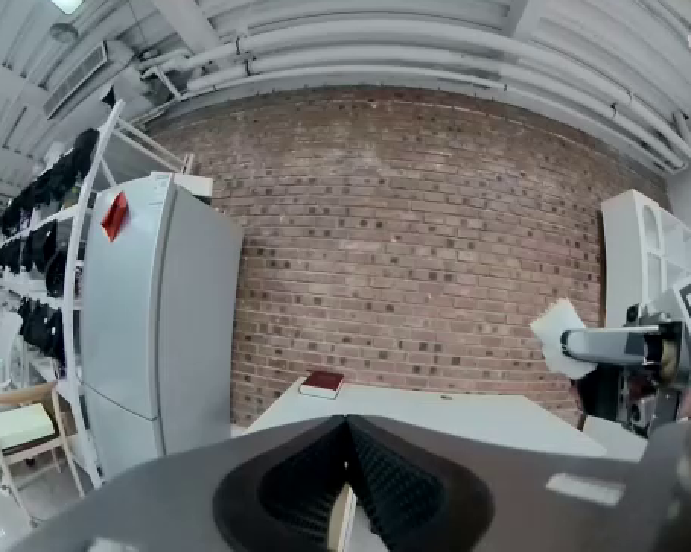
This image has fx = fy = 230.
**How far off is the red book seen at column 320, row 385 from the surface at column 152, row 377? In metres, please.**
0.652 m

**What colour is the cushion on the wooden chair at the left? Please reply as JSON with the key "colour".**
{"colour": "pale green"}

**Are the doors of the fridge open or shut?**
Shut

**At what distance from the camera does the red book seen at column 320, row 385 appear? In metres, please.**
0.912 m

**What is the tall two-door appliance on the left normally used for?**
It is normally used to keep food and drinks cold.

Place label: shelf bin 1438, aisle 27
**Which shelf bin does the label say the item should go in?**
Shelf bin 1438

